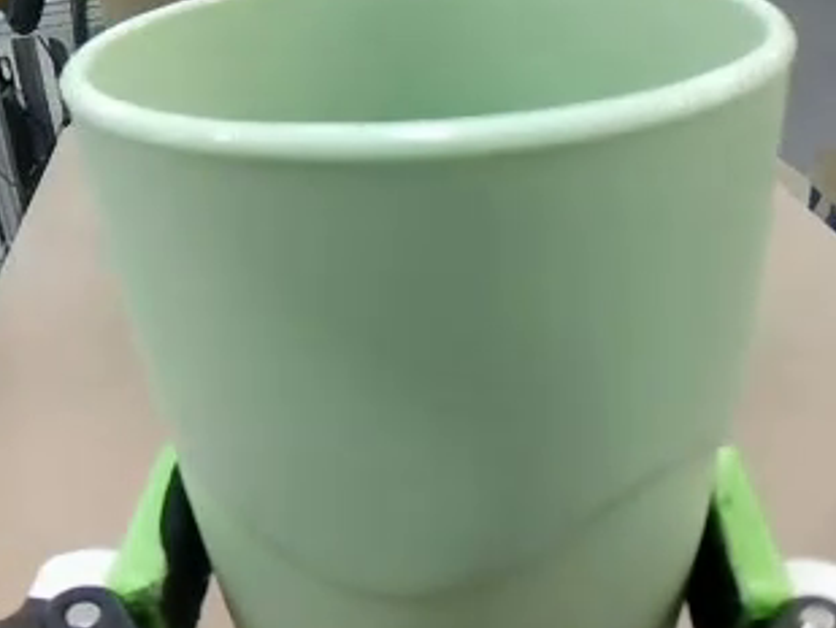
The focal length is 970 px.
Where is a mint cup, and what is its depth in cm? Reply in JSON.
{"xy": [436, 212], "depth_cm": 6.6}
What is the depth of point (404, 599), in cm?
8.5
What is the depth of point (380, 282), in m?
0.07
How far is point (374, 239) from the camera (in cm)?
6.7
